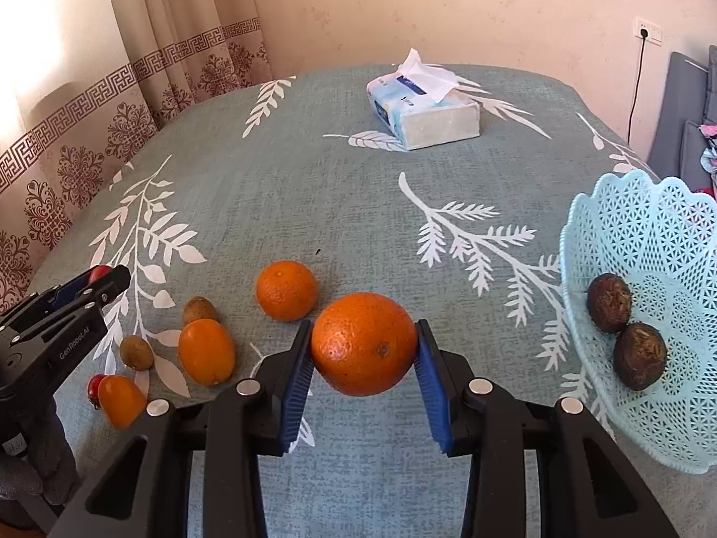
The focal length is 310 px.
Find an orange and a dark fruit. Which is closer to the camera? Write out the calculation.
Orange: pixel (363, 336), depth: about 9.8 cm
Dark fruit: pixel (610, 295), depth: about 13.9 cm
Comparison: 9.8 < 13.9
Answer: orange
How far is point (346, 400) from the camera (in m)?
0.158
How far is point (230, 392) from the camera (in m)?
0.071
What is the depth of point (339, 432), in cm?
14.6
